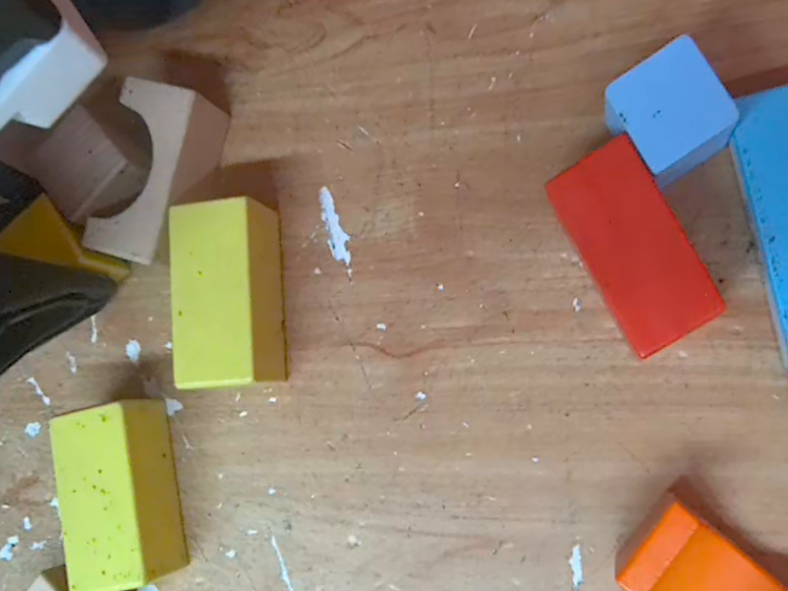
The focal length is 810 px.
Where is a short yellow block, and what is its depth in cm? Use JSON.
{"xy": [219, 233], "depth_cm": 27.6}
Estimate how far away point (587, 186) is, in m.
0.25
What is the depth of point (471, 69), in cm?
29.3
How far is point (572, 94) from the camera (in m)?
0.28
